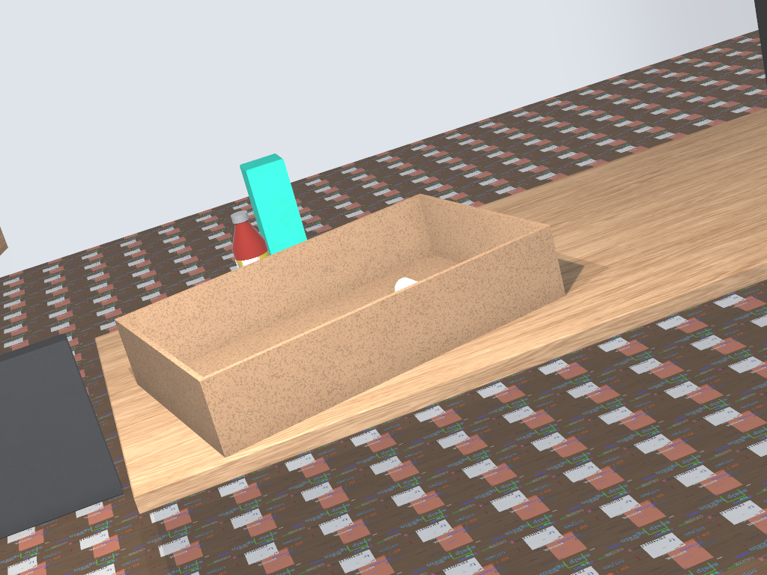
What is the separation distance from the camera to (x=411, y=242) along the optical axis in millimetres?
2235

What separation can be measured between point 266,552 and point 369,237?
3.954 feet

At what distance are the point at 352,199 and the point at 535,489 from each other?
121.69 inches

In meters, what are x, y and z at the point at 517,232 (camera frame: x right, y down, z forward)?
(0.215, -0.088, 1.969)

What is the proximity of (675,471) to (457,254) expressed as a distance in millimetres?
1090

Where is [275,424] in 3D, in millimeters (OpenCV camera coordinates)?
(-152, 193, 1726)

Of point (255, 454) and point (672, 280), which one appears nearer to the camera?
point (255, 454)

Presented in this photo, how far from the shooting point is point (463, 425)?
345.8 cm

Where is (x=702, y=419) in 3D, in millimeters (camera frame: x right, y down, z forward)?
(822, 340, 3154)

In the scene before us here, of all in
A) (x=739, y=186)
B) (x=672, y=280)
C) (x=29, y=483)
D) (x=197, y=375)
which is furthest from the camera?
(x=29, y=483)

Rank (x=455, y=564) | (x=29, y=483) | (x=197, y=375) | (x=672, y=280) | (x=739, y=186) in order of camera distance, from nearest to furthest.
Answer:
(x=197, y=375) < (x=672, y=280) < (x=739, y=186) < (x=455, y=564) < (x=29, y=483)

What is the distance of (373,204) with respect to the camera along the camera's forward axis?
227.07 inches

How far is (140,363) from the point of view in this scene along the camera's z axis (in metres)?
1.955

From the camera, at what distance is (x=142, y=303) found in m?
5.249

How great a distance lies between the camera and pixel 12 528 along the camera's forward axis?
352.5cm

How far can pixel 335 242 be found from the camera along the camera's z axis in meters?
2.160

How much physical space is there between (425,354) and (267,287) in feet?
1.321

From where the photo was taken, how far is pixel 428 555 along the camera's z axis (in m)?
2.888

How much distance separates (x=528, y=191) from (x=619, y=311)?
0.710 meters

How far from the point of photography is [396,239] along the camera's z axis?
87.35 inches

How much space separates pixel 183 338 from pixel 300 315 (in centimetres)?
21.1

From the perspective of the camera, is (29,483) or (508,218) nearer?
(508,218)

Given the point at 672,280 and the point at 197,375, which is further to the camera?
the point at 672,280
